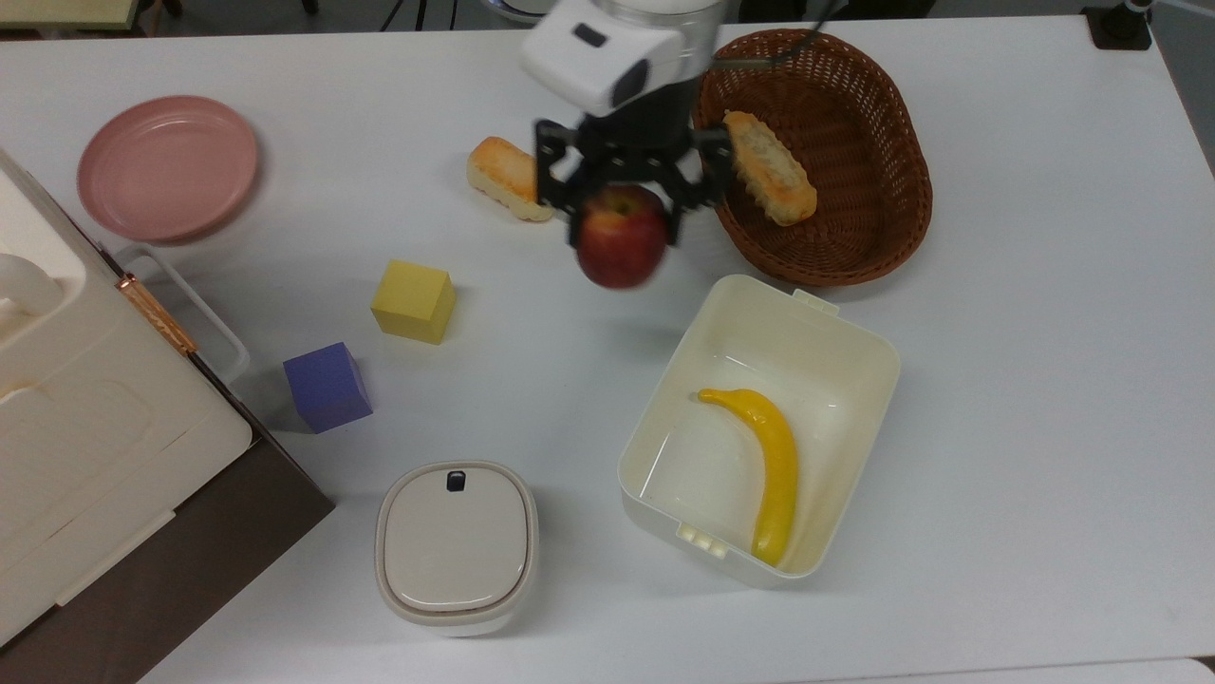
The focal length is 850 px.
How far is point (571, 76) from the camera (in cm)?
46.9
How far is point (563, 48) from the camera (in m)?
0.473
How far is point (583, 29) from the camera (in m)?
0.478
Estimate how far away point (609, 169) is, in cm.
59.0
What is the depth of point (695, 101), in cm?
54.8
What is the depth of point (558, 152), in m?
0.590
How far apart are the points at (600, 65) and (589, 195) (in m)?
0.156
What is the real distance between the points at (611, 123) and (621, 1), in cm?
8.7
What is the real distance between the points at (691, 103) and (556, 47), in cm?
10.9
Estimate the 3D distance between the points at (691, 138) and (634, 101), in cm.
7.3
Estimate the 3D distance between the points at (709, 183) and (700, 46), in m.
0.133
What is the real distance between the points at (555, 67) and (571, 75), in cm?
1.2
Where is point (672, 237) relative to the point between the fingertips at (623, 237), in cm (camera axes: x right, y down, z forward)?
3.8, 0.1, -1.1
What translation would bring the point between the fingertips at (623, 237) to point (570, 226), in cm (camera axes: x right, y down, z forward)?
-4.1, -0.6, -2.3
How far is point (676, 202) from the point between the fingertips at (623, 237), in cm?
6.1
